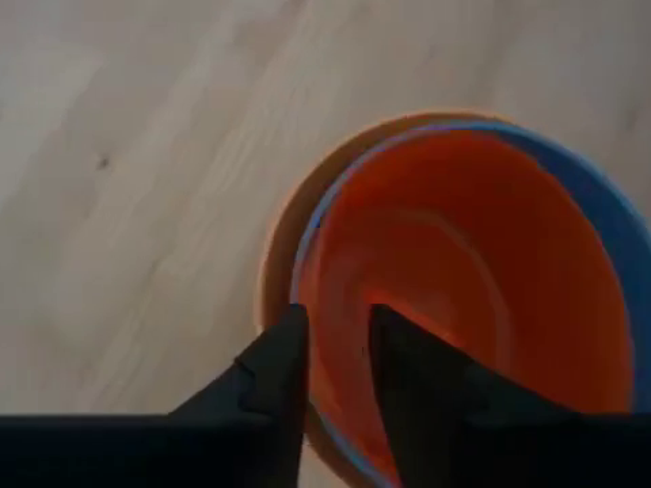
Input: Along the line the hand is pointing, how far ahead of the fingertips does the red-orange bowl at pixel (460,258) lie (inches)? Leave out the unit.
Output: 4.3
Input: I need to line up with the blue bowl at pixel (643,258). How far sideways (inches)?
Output: right by 5.1
Input: how far sideways is the red-orange bowl at pixel (460,258) from the tool tip
Answer in inches.
Output: right by 2.7
Input: Along the gripper's pointing direction, how far is the fingertip plane from the blue bowl at pixel (643,258) (inches)? Leave out the unit.
Output: 2.8
